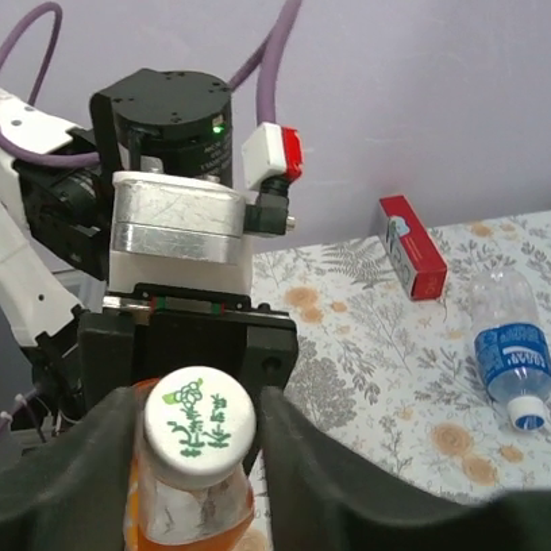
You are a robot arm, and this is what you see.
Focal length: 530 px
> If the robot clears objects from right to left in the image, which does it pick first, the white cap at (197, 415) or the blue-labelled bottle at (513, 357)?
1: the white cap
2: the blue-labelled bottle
2
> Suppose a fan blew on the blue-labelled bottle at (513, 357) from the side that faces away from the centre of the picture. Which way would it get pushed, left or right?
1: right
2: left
2
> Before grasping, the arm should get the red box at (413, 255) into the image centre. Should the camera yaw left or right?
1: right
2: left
1
